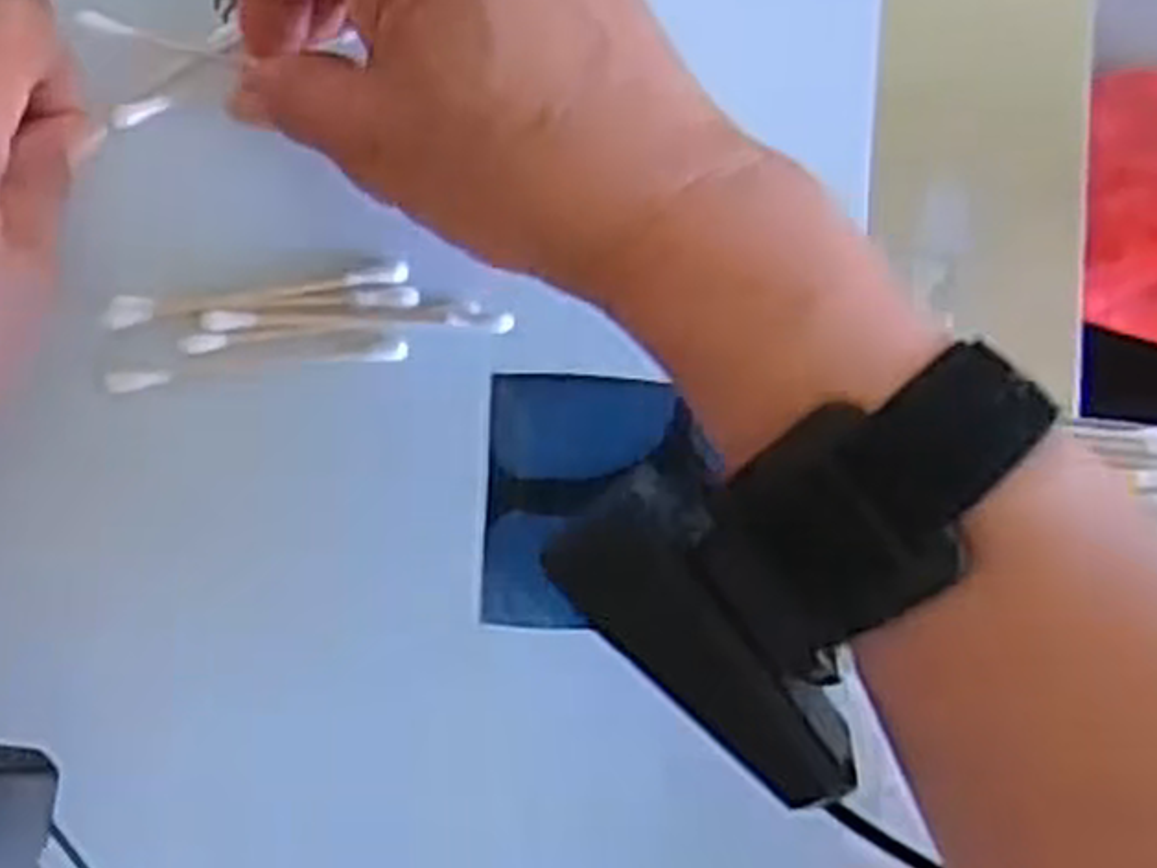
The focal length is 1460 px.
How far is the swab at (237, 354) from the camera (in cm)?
34.6
